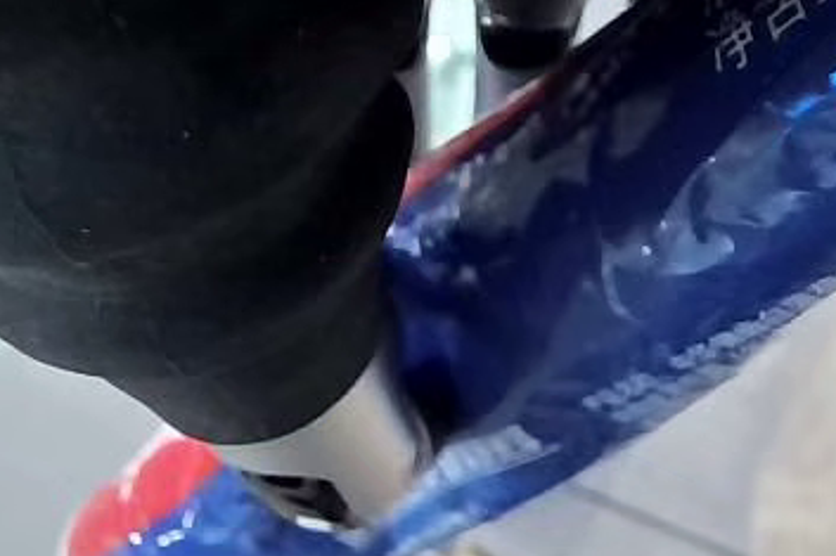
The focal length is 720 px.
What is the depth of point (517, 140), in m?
0.094
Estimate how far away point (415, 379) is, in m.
0.102
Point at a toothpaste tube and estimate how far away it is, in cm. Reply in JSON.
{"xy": [796, 102], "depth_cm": 7.3}
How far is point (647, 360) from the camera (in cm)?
9.1
